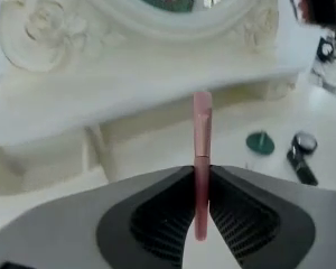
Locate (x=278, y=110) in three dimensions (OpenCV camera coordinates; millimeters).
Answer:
(262, -46, 349)

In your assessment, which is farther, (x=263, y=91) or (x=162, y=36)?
(x=263, y=91)

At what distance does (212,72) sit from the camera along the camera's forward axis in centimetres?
30.7

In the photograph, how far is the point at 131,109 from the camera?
229 millimetres

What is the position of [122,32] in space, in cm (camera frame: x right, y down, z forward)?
(-8.6, -16.9, 26.0)

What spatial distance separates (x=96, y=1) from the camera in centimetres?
20.8

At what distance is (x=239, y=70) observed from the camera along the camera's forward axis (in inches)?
12.31

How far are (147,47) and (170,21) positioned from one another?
6.7cm

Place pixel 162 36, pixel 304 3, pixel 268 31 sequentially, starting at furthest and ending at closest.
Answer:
pixel 268 31
pixel 162 36
pixel 304 3

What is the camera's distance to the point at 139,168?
0.26 metres

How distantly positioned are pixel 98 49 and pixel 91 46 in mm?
15

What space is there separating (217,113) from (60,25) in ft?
1.08

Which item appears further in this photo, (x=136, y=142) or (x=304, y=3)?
(x=136, y=142)

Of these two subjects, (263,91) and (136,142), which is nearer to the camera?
(136,142)

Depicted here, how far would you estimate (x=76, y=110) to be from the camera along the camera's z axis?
0.745ft

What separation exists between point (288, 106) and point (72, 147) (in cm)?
46.2

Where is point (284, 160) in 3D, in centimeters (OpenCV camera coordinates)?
(18.9, 5.5, 25.0)

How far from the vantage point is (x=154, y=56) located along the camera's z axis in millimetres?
308

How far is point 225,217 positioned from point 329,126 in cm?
39.1

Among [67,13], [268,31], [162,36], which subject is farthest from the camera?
[268,31]

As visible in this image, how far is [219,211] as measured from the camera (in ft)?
0.35

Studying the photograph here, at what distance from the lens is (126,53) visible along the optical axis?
0.939ft

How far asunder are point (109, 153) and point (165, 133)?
0.317ft
